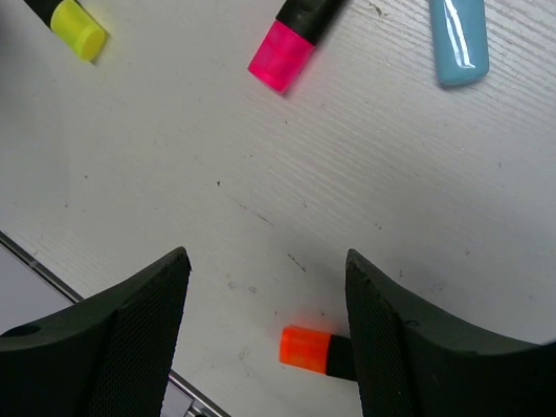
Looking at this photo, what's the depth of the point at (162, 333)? 0.119 m
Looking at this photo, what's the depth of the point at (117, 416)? 0.088 m
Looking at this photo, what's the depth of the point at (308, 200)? 0.253 m
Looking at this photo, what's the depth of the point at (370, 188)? 0.238 m
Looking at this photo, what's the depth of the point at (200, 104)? 0.267 m
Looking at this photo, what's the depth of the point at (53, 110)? 0.315 m
